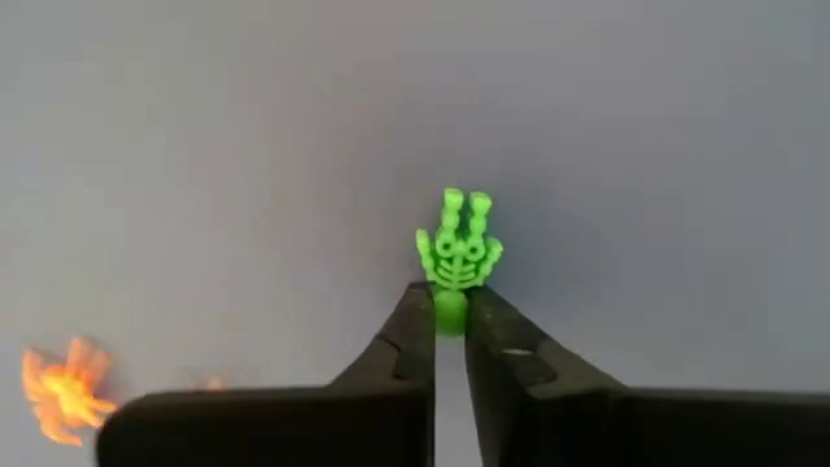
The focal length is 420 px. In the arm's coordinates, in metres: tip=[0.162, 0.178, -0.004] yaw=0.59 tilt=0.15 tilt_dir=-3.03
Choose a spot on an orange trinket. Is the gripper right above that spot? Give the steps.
Orange trinket: at (62, 387)
Going straight down, the gripper lands at: (455, 289)
Error right in the image: about -0.132 m
Error up in the image: about -0.042 m
Image right, in the arm's axes = (cos(yaw), sin(yaw)) = (cos(0.59), sin(0.59)) = (0.831, 0.556)
Image up, in the arm's axes = (-sin(yaw), cos(yaw)) = (-0.556, 0.831)
Move = error right * image right + error up * image up = -0.132 * (0.831, 0.556) + (-0.042) * (-0.556, 0.831) = (-0.086, -0.108) m
Target = tip + move = (0.162, 0.178) + (-0.086, -0.108) = (0.076, 0.070) m
Distance to move = sqrt((-0.086)^2 + (-0.108)^2) = 0.138 m
Lined up (within 0.02 m)? 0.138 >= 0.02, so no
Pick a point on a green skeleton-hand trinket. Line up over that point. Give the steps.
Green skeleton-hand trinket: at (457, 260)
Going straight down, the gripper lands at: (455, 289)
Error right in the image: about 0.000 m
Error up in the image: about 0.014 m
Image right, in the arm's axes = (cos(yaw), sin(yaw)) = (cos(0.59), sin(0.59)) = (0.831, 0.556)
Image up, in the arm's axes = (-sin(yaw), cos(yaw)) = (-0.556, 0.831)
Move = error right * image right + error up * image up = 0.000 * (0.831, 0.556) + 0.014 * (-0.556, 0.831) = (-0.008, 0.012) m
Target = tip + move = (0.162, 0.178) + (-0.008, 0.012) = (0.154, 0.190) m
Distance to move = sqrt((-0.008)^2 + 0.012^2) = 0.014 m
Lined up to begin with (within 0.02 m)? 0.014 < 0.02, so yes
